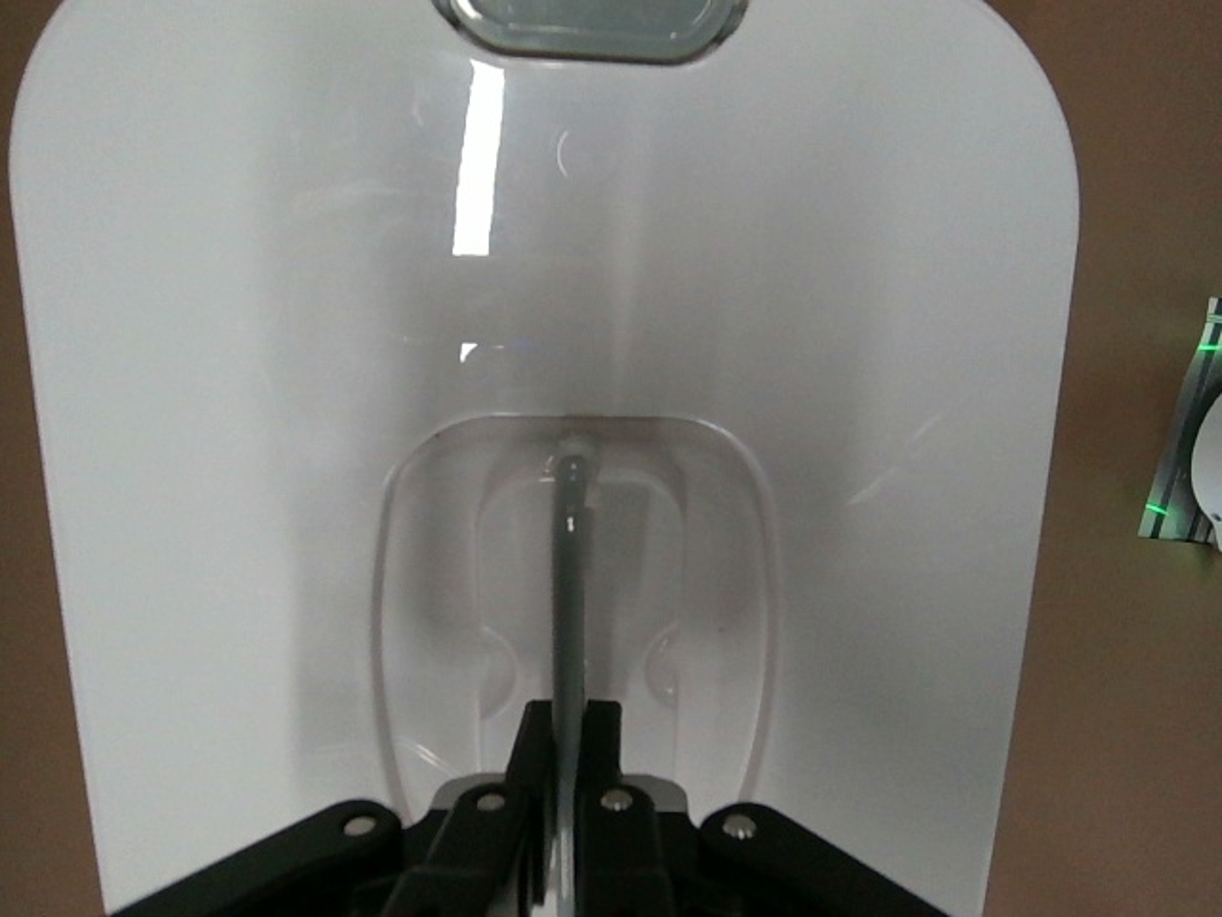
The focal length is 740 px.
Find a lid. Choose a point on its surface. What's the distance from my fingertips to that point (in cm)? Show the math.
Where the fingertips would meet: at (570, 746), depth: about 16.4 cm
Lid: at (249, 383), depth: about 17.7 cm
Forward = object depth - fingertip depth = 17.7 - 16.4 = 1.3 cm
Right of the fingertips: about -7.8 cm
Down from the fingertips: about -8.2 cm
Total distance = sqrt(forward^2 + right^2 + down^2) = sqrt(1.3^2 + (-7.8)^2 + (-8.2)^2) = 11.4 cm
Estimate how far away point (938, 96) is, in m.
0.18
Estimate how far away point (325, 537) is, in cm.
19.1
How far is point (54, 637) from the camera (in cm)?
17.6
